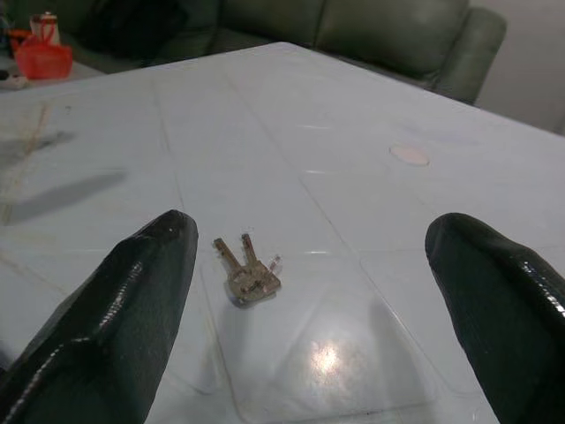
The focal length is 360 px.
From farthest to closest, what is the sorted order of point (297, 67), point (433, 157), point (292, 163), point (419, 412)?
point (297, 67) > point (433, 157) > point (292, 163) > point (419, 412)

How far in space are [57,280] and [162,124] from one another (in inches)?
8.60

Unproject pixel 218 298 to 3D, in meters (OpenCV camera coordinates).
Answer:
(-0.037, 0.051, 0.205)

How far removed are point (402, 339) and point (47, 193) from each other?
0.251m

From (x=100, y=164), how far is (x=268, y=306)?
18.8 cm

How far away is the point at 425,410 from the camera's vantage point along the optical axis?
172mm

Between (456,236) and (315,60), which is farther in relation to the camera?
(315,60)

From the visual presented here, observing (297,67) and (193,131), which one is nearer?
(193,131)

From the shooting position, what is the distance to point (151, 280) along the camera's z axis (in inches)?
2.70

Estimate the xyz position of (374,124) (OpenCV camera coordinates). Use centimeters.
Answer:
(12.8, -11.7, 50.4)

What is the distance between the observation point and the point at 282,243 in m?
0.255

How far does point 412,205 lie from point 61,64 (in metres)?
1.180

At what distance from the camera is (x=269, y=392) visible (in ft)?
0.545

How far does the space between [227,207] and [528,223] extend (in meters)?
0.290

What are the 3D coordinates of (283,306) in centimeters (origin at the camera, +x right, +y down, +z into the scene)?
(0.0, 5.7, 20.8)

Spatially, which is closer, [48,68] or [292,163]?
[292,163]

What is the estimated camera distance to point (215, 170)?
320 mm

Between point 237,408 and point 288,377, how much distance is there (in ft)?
0.092

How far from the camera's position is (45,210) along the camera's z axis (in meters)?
0.237

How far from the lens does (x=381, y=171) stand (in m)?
0.383

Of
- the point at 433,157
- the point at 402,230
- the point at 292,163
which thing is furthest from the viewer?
the point at 433,157

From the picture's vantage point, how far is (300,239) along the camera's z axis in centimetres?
26.2

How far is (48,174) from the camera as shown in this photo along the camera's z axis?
0.880ft
